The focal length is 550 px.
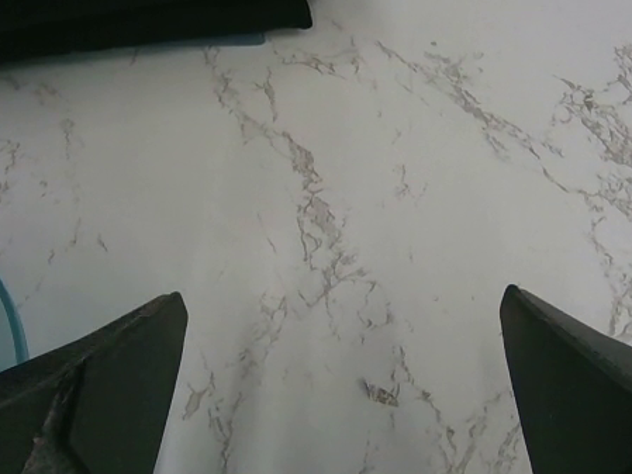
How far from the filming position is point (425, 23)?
314mm

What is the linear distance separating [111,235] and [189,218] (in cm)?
3.4

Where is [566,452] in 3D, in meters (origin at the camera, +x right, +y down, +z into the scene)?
(0.049, 0.042, 0.104)

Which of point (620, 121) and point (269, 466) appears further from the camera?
point (620, 121)

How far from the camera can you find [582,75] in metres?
0.29

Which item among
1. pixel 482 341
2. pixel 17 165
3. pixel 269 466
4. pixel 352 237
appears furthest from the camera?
pixel 17 165

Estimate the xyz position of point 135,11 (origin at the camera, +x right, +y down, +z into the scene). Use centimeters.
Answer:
(-9.2, -11.5, 28.5)

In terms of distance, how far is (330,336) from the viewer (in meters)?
0.22

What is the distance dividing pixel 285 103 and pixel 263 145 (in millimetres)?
29

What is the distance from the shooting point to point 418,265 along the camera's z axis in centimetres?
23.8

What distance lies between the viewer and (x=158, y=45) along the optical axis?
0.31 meters

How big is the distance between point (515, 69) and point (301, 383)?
0.20 metres

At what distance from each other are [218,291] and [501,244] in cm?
12.5

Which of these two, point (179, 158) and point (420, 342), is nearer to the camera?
point (420, 342)

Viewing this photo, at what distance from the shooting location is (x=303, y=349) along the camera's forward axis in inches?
8.65

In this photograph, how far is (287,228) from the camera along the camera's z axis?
0.812 feet

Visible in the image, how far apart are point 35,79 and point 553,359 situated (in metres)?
0.29

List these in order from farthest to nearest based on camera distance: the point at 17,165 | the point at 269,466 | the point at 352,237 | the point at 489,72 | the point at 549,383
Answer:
the point at 489,72, the point at 17,165, the point at 352,237, the point at 269,466, the point at 549,383

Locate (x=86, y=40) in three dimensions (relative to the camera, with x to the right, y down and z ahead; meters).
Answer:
(-0.118, -0.102, 0.291)

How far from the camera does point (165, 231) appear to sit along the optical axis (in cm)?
24.8

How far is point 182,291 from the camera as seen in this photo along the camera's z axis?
0.765 feet

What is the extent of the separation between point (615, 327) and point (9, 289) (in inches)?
9.96
